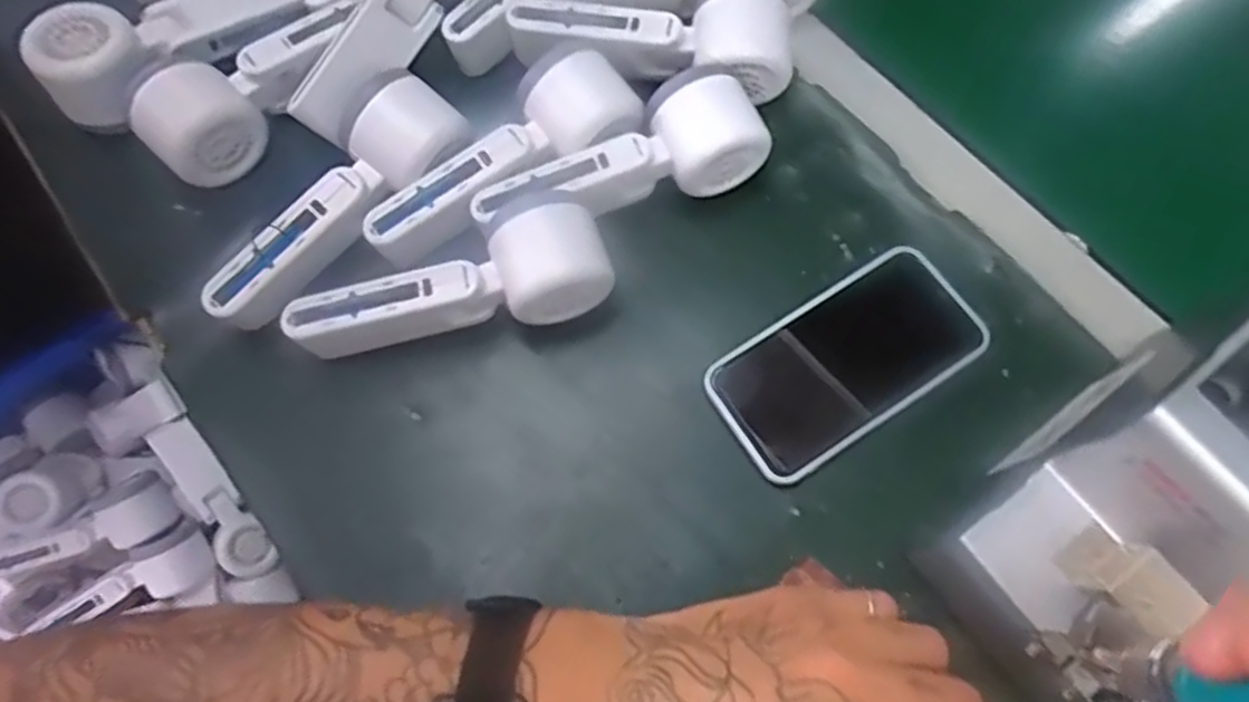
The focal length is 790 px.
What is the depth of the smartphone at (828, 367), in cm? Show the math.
Edge pixels: (737, 438), (954, 288)
True size across the line of sight ≈ 14.2 cm
Apparent size = √((954 − 737)² + (438 − 288)²) = 264 px
Depth = focal length × true size ÷ apparent size = 790 × 14.2 ÷ 264 = 42.5 cm
